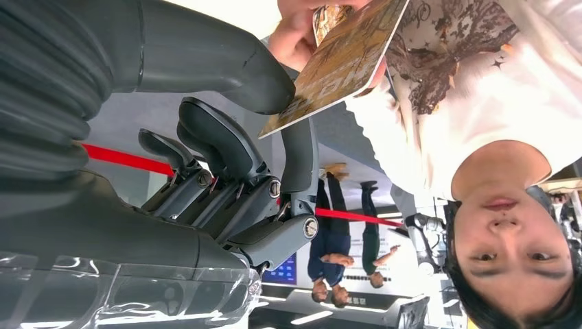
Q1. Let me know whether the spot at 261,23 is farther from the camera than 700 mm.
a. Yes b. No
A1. b.

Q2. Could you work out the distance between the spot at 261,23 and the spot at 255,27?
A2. 15 mm

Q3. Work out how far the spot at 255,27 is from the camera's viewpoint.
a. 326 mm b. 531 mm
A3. b.

